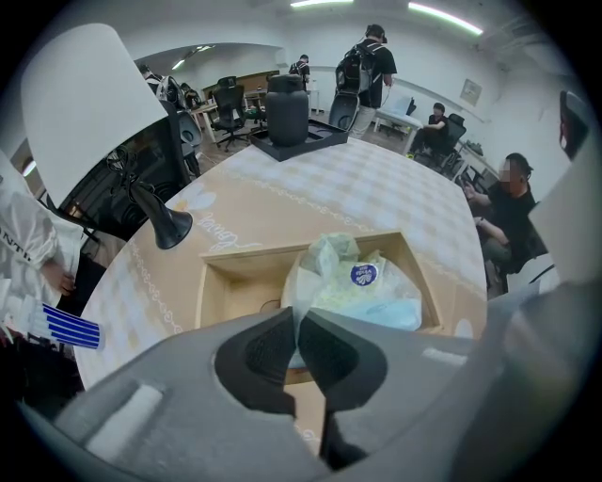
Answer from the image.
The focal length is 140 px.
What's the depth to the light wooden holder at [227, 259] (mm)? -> 143 mm.
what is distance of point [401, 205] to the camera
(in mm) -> 286 mm.
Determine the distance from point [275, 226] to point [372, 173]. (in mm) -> 316 mm.
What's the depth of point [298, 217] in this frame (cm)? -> 26.7 cm.
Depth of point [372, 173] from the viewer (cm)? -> 35.4 cm.
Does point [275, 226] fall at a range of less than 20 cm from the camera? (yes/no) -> No.
